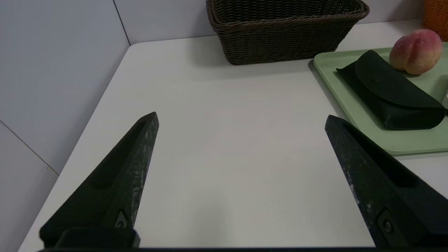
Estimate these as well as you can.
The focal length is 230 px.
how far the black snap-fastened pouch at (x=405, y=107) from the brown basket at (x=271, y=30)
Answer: Approx. 24.2 centimetres.
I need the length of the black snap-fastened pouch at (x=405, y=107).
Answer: Approx. 16.1 centimetres.
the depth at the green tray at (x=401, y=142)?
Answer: Approx. 30.9 centimetres.
